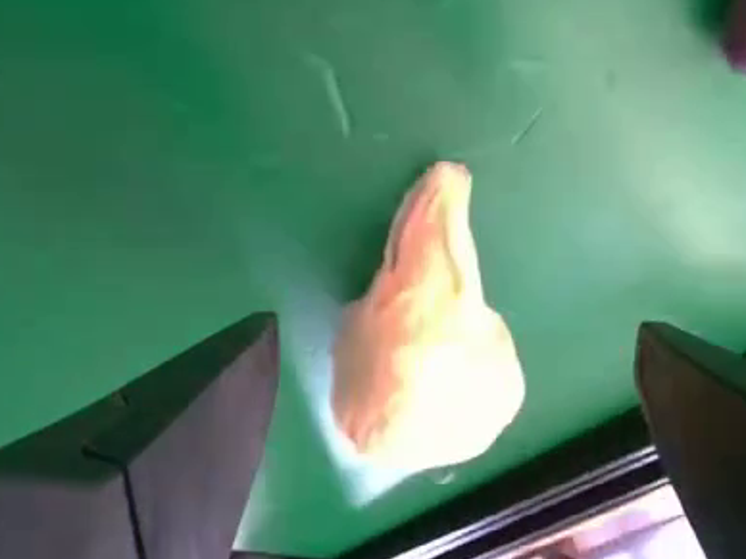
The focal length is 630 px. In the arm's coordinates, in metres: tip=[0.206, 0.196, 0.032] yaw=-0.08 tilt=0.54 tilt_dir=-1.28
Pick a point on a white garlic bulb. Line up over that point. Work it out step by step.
White garlic bulb: pixel (423, 337)
Where the gripper would land: (440, 253)
Error right in the picture ≈ -0.006 m
Error up in the picture ≈ -0.012 m
Picture right, in the arm's axes = (cos(yaw), sin(yaw)) = (cos(-0.08), sin(-0.08)) = (0.997, -0.080)
Picture up, in the arm's axes = (-sin(yaw), cos(yaw)) = (0.080, 0.997)
Move = error right · picture right + error up · picture up = -0.006 · (0.997, -0.080) + (-0.012) · (0.080, 0.997) = (-0.007, -0.011) m
Goal = tip + move = (0.206, 0.196) + (-0.007, -0.011) = (0.199, 0.185) m
Length of the move = √((-0.007)² + (-0.011)²) = 0.013 m
Lined up before the move (within 0.02 m)? 0.013 < 0.02, so yes
